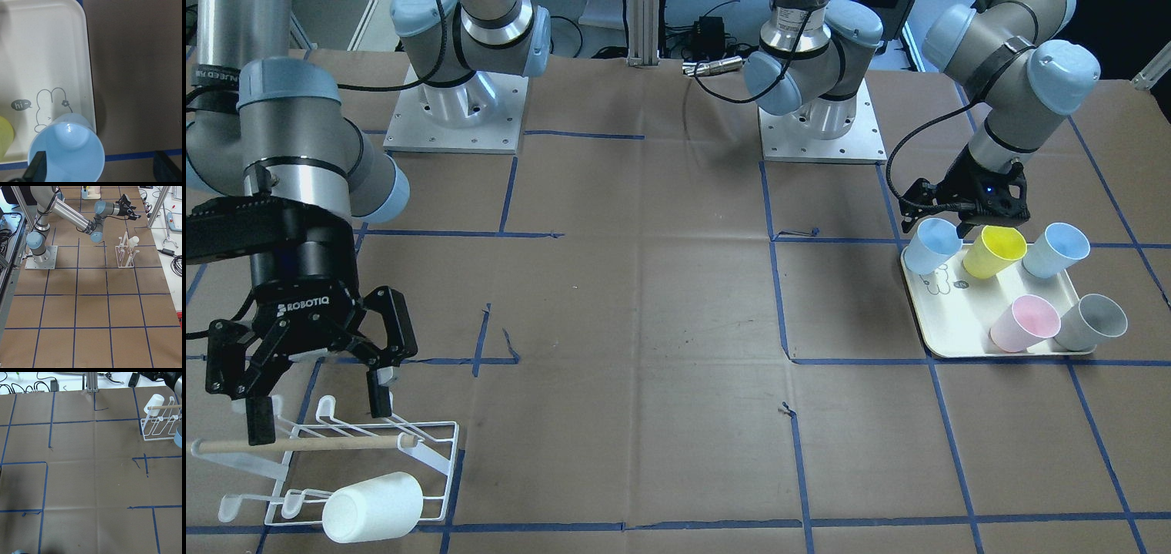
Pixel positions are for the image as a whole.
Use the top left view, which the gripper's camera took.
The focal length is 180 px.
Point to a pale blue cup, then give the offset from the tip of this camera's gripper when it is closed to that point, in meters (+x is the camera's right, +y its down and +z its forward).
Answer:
(66, 151), offset (-0.044, 0.028, 0.087)

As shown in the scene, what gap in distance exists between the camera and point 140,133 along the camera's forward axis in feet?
0.871

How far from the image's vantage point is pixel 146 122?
0.264 metres

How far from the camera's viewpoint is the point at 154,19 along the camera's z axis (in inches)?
9.74

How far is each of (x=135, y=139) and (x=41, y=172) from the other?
17.3 centimetres

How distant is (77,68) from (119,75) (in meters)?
0.061

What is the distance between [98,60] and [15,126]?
0.501 feet

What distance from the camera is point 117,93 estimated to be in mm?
257

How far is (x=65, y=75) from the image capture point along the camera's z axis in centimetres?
24.8

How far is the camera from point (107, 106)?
0.848 ft

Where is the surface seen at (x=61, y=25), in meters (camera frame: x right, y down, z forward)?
(-0.041, -0.089, 0.240)

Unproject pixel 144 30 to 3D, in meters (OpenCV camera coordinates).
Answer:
(0.075, -0.085, 0.248)

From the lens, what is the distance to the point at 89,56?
250mm

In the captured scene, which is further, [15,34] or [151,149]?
[151,149]

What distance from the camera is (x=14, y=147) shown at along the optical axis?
0.841 ft

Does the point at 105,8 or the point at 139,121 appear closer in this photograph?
the point at 105,8

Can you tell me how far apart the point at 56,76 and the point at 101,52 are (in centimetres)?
7.2

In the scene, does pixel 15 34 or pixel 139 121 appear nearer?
pixel 15 34
